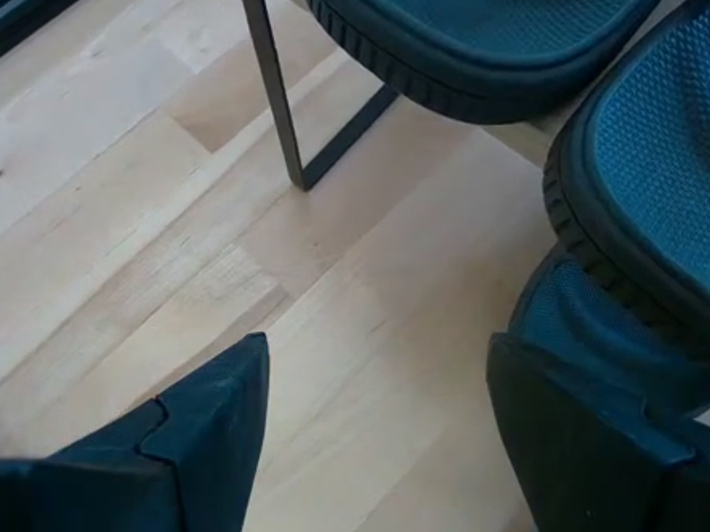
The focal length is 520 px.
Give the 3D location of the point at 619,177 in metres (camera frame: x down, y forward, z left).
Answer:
(-0.016, 0.094, -0.046)

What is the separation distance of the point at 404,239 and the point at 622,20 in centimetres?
17.2

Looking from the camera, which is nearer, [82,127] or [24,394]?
[24,394]

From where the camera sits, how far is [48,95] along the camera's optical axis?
11.37 inches

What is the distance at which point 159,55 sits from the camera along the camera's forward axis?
298 millimetres

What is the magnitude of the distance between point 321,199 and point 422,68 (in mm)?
179

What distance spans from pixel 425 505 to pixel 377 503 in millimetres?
22

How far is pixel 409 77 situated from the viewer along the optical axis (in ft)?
0.338

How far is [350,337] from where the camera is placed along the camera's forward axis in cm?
25.6

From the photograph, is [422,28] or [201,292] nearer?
[422,28]

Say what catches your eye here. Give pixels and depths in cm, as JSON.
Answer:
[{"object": "green slides", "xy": [699, 164], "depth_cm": 9.7}]

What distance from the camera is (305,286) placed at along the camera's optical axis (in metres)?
0.262

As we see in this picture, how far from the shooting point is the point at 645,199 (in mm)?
94

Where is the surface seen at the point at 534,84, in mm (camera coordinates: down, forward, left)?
(-34, 99, -33)

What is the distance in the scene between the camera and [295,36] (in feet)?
0.998

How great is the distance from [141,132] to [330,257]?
13.0 cm

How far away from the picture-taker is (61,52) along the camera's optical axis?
29.7cm
